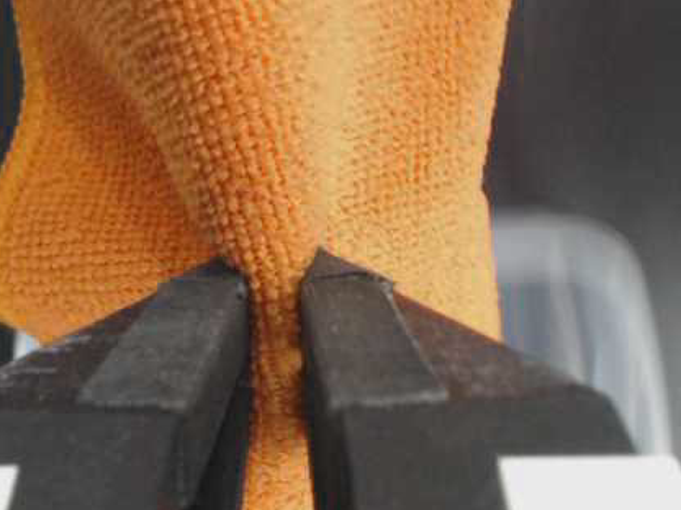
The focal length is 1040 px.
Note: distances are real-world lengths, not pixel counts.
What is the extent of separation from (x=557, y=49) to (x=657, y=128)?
0.154ft

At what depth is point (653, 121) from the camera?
38.6 cm

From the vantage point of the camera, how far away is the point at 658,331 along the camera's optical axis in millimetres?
408

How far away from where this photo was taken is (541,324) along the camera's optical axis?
1.325 ft

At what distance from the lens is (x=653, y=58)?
38.1 cm

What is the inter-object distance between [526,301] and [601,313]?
0.03 meters

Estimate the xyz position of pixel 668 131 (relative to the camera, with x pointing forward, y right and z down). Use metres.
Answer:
(0.387, 0.120, -0.045)

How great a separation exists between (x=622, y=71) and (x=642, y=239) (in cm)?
6.4

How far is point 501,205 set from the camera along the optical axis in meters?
0.40

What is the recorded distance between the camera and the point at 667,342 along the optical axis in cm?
41.0

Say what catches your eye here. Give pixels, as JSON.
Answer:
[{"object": "orange towel", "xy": [266, 82]}]

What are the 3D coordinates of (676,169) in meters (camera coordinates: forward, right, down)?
(0.390, 0.124, -0.032)

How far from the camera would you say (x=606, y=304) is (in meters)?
0.40

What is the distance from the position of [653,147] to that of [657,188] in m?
0.01

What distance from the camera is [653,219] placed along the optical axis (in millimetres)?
395
